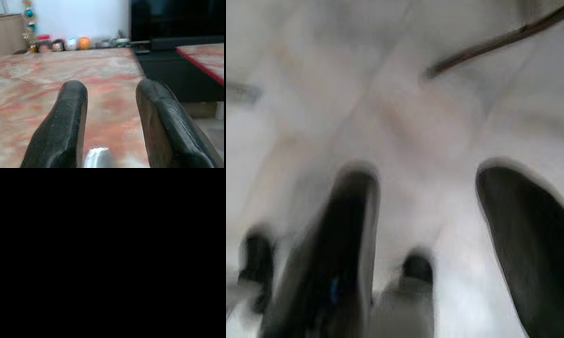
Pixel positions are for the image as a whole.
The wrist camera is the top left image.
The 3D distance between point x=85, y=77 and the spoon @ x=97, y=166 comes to 35.4 centimeters.
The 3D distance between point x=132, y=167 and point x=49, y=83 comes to 36.7 centimeters.
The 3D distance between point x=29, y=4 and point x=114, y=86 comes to 127.3 centimeters.
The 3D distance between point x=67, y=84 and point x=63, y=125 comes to 3.7 centimeters.
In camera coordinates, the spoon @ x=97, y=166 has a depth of 23.8 centimeters.
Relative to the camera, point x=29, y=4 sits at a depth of 141.0 centimeters.
